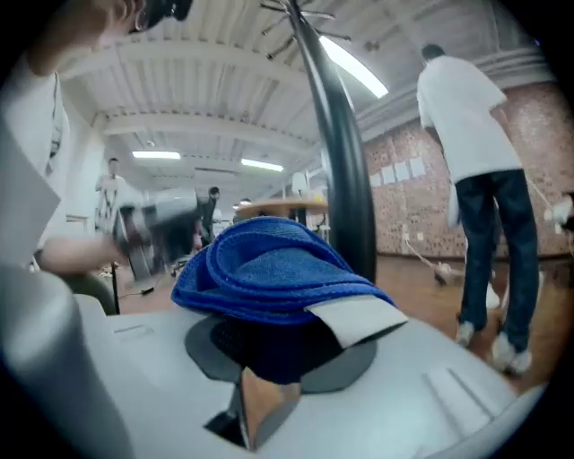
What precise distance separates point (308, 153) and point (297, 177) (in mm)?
2435

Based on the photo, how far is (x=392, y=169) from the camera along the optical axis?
6.199 feet

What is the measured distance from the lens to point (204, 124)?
6.762 feet

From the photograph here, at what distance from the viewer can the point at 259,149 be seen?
11.555 feet

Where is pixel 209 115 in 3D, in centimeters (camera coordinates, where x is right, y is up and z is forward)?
(-153.0, 223.8, 202.7)

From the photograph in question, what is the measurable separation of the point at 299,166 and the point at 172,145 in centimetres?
373.7

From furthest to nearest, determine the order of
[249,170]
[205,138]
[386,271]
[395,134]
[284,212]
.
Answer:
[249,170] → [205,138] → [395,134] → [386,271] → [284,212]

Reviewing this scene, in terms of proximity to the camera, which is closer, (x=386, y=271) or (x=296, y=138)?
(x=386, y=271)

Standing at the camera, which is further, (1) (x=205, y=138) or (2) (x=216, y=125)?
(1) (x=205, y=138)

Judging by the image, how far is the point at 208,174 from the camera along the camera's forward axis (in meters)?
4.245

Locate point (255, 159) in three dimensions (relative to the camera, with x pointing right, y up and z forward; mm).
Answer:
(-1006, 2214, 4076)

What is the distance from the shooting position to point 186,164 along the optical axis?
3650 millimetres

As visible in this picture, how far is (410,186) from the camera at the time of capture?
1.657m

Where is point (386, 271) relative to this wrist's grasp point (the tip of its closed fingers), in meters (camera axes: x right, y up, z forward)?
(1.244, -0.493, 1.306)

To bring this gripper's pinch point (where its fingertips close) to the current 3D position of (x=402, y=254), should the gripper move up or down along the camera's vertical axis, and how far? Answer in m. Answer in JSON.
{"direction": "down", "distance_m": 0.387}

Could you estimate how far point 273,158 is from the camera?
13.332 ft

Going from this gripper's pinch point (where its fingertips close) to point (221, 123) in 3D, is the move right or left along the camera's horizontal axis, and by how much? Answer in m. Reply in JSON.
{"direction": "left", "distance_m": 1.306}

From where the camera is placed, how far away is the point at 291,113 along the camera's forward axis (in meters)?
2.268

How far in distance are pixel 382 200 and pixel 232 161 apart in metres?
4.433

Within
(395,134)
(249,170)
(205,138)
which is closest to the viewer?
(395,134)

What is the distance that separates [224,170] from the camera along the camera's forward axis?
4161mm

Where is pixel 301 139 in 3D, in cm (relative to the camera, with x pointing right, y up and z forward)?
(40.6, 228.3, 315.1)

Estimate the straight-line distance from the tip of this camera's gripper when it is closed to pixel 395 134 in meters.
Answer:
3.016

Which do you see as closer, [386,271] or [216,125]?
[386,271]

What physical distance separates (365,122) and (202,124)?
3131 mm

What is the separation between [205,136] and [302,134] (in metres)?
2.404

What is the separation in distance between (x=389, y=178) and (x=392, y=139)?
2.431 feet
